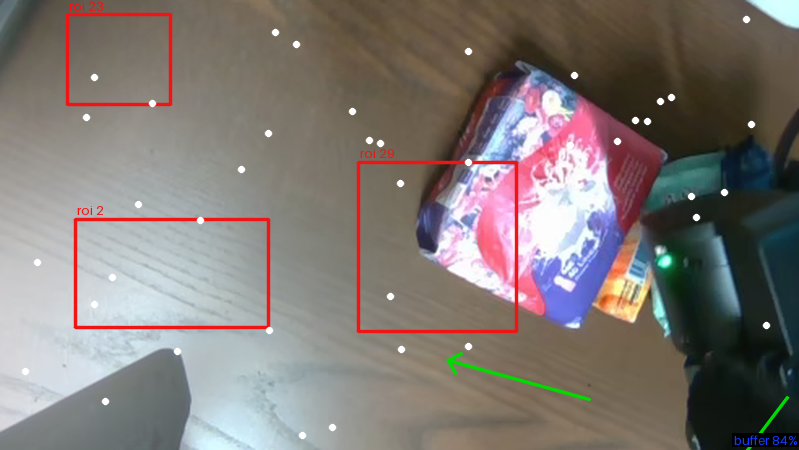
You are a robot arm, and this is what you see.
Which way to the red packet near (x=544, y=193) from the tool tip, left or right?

Right, judging by the image.

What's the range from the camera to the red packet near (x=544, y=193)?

It's roughly 31.0 centimetres from the lens.

